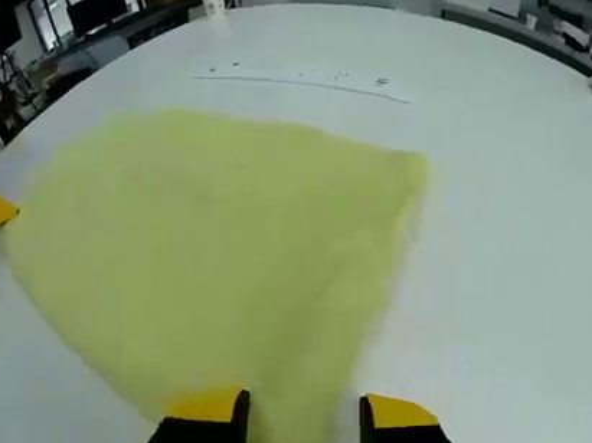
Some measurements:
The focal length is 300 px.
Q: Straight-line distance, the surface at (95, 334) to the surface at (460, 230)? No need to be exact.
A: Roughly 0.23 m.
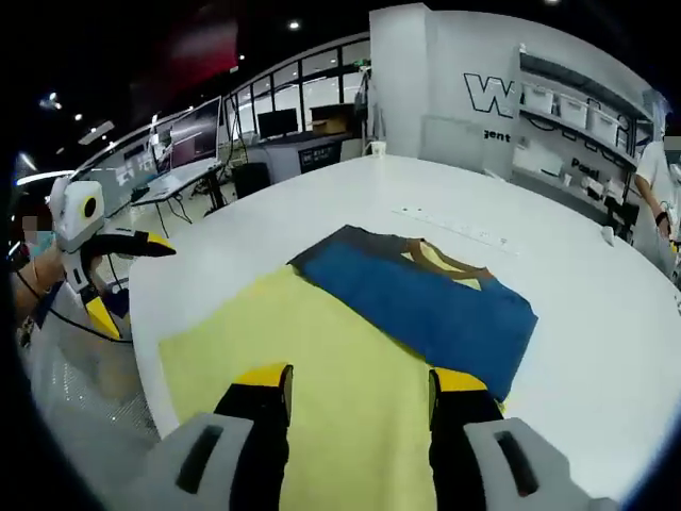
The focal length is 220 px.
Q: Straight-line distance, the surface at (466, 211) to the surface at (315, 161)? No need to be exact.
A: Roughly 2.02 m.
